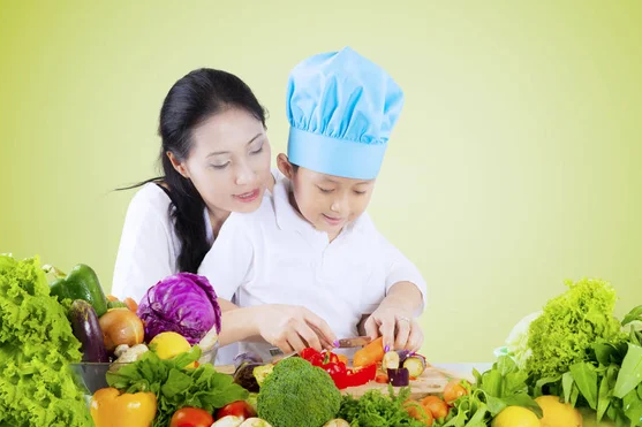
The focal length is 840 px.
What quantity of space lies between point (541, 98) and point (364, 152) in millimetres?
2279

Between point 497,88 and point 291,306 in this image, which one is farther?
point 497,88

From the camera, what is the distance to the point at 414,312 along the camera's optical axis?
8.73ft

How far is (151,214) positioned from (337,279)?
2.09 ft

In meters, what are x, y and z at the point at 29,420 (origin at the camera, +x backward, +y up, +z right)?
(-1.34, -0.33, -0.46)

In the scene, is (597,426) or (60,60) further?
(60,60)

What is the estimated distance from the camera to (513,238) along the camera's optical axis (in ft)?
14.8

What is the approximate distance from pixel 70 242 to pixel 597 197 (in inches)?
108

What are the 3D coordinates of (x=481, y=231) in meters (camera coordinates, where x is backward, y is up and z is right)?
(-4.49, -0.10, 0.86)

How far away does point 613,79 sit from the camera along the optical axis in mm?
4436

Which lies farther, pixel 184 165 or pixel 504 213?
pixel 504 213

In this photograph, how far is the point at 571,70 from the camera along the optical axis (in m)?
4.41

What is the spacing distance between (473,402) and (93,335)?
0.73 m

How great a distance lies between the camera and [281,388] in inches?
61.0

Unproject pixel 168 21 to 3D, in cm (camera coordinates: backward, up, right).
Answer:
(-378, 87, -69)

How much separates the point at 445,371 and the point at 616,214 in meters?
2.71

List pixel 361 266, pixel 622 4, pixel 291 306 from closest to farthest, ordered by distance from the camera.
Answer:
pixel 291 306
pixel 361 266
pixel 622 4

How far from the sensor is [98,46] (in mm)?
3767

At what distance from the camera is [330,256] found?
272 centimetres

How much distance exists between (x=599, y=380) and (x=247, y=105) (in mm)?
1411

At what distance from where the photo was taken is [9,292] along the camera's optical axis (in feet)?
4.72

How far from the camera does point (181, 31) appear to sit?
378cm

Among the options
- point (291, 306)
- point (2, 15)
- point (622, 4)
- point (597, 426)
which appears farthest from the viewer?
point (622, 4)
